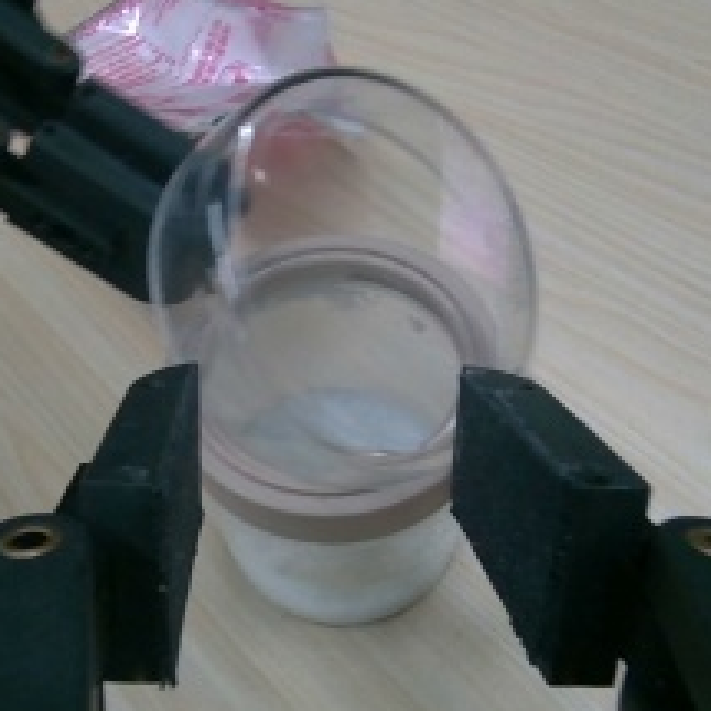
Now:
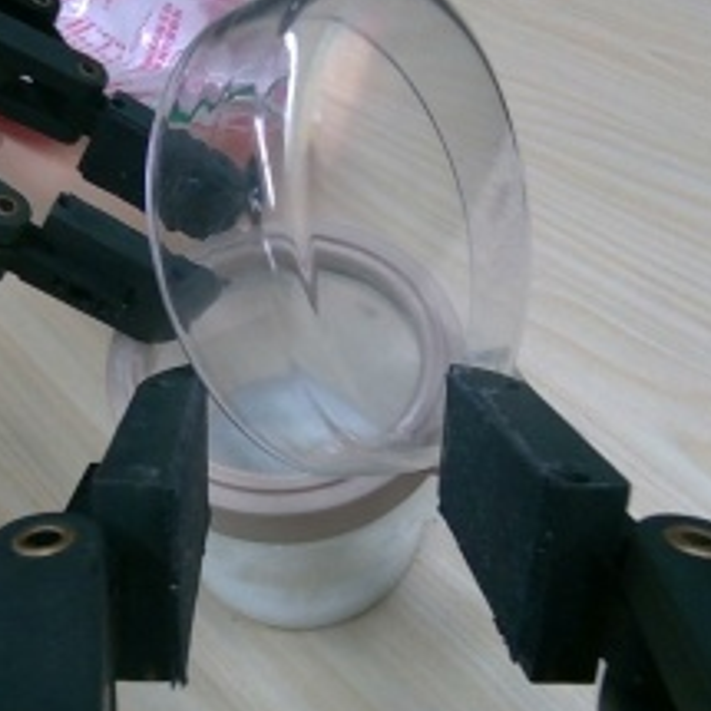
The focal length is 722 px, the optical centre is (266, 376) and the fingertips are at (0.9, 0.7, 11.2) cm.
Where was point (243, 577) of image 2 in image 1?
[281, 573]
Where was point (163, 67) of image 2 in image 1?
[212, 81]
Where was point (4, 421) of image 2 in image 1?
[61, 424]
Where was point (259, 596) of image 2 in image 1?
[299, 593]
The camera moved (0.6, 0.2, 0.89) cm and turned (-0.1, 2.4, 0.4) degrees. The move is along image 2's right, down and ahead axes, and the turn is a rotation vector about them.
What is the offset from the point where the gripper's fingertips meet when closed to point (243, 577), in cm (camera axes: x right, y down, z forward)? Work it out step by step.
Match in image 1: (281, 573)
Lens distortion: small
With the camera's turn undone = (281, 573) rotated by (0.1, -2.4, -0.4) degrees = (252, 572)
Shift in x = 252 - 243 = 9 px, too small to triangulate
Estimated depth ≈ 18.3 cm
Right of the camera = (x - centre x) · depth / focal length = (243 - 266) · 18.3 / 722 = -0.6 cm
Down from the camera = (y - centre y) · depth / focal length = (577 - 376) · 18.3 / 722 = 5.1 cm
Offset = (right, down, depth) - fingertips = (-0.6, 5.1, 18.3) - (0.9, 0.7, 11.2) = (-1.5, 4.4, 7.1) cm
Between the fingers? no
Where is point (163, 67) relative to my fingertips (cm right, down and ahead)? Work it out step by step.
Match in image 1: (212, 81)
Lens distortion: small
With the camera's turn undone = (212, 81) rotated by (0.1, -2.4, -0.4) degrees = (179, 79)
Shift in x = 179 - 163 = 16 px
Pixels from centre = 179 - 266 = -87 px
Depth = (focal length · move right - pixels from centre · move ahead) / shift = (722 · 0.6 - (-87) · 0.89) / 16 = (433.2 - (-77.43)) / 16 = 510.63 / 16 = 31.9 cm
Right of the camera = (x - centre x) · depth / focal length = (163 - 266) · 31.9 / 722 = -4.6 cm
Down from the camera = (y - centre y) · depth / focal length = (67 - 376) · 31.9 / 722 = -13.7 cm
Offset = (right, down, depth) - fingertips = (-4.6, -13.7, 31.9) - (0.9, 0.7, 11.2) = (-5.5, -14.4, 20.7) cm
Between the fingers? no
